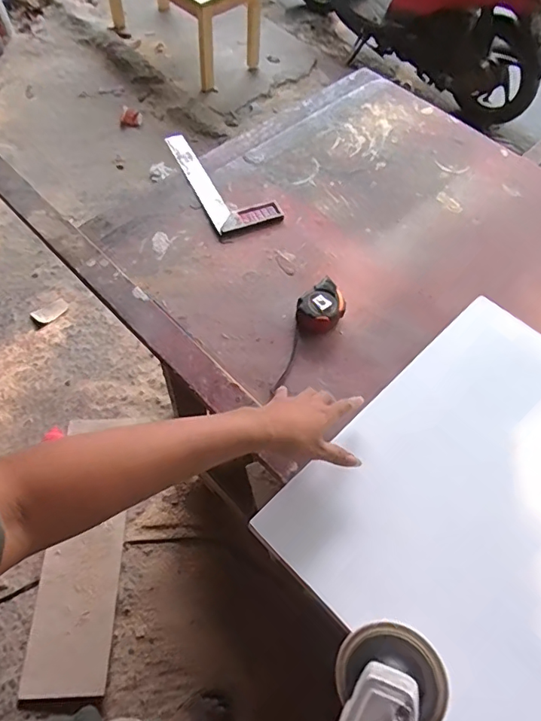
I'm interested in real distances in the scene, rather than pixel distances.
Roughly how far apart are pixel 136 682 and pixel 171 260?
111.7 cm

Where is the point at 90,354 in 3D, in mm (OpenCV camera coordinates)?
(-638, -20, 1770)

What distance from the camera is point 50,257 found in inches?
79.01

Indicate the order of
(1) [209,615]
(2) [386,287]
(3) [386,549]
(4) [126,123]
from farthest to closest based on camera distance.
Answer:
1. (4) [126,123]
2. (1) [209,615]
3. (2) [386,287]
4. (3) [386,549]

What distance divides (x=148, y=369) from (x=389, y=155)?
1.09 metres

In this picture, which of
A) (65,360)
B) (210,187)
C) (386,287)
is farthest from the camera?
(65,360)

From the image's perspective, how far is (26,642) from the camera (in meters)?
1.33

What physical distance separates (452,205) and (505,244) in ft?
0.41

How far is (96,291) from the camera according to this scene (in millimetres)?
776

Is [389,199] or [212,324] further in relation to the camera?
[389,199]

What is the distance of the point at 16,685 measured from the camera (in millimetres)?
1279

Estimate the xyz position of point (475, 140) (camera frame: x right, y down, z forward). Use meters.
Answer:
(0.441, -0.474, 1.071)

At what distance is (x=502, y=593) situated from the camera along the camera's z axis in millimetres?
652

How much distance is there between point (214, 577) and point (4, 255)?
1.45 meters

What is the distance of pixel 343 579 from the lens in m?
0.71

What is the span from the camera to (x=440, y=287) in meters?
0.84

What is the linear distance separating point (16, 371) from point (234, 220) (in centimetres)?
125.0

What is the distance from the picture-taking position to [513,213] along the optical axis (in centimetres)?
95.2

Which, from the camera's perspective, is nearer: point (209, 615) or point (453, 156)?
point (453, 156)

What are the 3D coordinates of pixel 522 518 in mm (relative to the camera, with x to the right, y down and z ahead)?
(342, 215, 676)

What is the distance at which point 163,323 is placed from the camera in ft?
2.42

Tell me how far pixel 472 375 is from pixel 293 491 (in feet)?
1.12

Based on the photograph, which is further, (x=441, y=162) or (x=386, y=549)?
(x=441, y=162)
